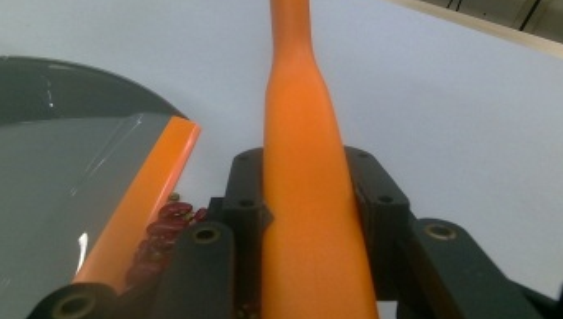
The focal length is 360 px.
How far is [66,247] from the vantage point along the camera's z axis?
13.1cm

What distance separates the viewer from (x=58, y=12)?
0.294 m

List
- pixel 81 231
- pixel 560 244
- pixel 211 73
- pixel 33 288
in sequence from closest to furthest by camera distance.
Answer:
pixel 33 288, pixel 81 231, pixel 560 244, pixel 211 73

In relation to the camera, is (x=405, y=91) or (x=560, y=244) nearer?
(x=560, y=244)

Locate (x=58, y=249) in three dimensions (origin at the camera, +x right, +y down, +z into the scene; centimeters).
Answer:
(-8.4, 3.4, 13.1)

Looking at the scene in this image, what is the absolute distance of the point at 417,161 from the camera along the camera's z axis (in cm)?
19.9

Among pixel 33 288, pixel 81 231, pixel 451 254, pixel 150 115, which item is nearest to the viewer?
pixel 451 254

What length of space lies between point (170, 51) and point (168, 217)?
15.7 cm

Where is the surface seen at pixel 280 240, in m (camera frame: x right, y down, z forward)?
(0.000, 0.017, 0.076)

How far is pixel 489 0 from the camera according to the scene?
1.206m

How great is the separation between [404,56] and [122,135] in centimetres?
22.0

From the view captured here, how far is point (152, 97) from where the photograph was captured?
21.4 centimetres

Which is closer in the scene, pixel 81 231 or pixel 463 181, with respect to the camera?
pixel 81 231

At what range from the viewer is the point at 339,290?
67mm

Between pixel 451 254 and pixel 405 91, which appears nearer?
pixel 451 254

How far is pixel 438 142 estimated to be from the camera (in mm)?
214

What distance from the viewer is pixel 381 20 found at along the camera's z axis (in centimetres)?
33.9

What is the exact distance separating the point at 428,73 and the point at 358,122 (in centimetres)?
9.4

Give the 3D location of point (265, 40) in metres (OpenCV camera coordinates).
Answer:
(-0.013, -0.097, 0.288)

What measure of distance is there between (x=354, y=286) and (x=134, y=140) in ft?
0.513

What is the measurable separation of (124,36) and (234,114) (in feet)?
0.425

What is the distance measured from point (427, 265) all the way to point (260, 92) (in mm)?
186

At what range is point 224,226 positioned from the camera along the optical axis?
7.3 centimetres
